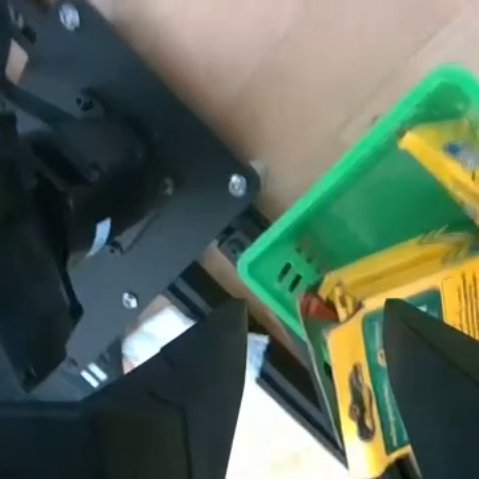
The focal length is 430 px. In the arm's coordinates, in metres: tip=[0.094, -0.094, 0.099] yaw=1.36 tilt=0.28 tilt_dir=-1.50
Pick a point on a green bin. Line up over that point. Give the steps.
Green bin: at (378, 212)
Going straight down, the gripper lands at: (358, 189)
Gap right in the image ≈ 0.011 m
Gap up in the image ≈ -0.011 m
Image right, in the arm's axes = (cos(yaw), sin(yaw)) = (cos(1.36), sin(1.36)) = (0.209, 0.978)
Image up, in the arm's axes = (-sin(yaw), cos(yaw)) = (-0.978, 0.209)
Move = gap right × image right + gap up × image up = 0.011 × (0.209, 0.978) + (-0.011) × (-0.978, 0.209) = (0.013, 0.008) m
Goal = tip + move = (0.094, -0.094) + (0.013, 0.008) = (0.107, -0.086) m
Distance to move = √(0.013² + 0.008²) = 0.015 m
Lined up to begin with (within 0.02 m)? 0.015 < 0.02, so yes
